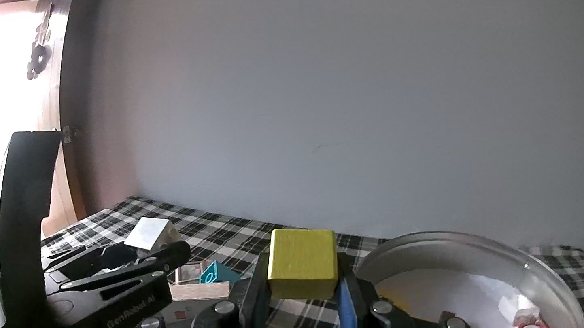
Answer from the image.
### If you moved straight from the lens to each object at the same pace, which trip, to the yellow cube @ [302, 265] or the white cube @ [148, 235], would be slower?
the white cube

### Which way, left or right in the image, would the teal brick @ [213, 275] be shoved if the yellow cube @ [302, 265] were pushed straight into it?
left

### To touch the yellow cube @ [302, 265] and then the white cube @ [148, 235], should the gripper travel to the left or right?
left

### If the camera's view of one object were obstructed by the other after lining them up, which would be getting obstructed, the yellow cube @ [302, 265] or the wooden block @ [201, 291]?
the wooden block

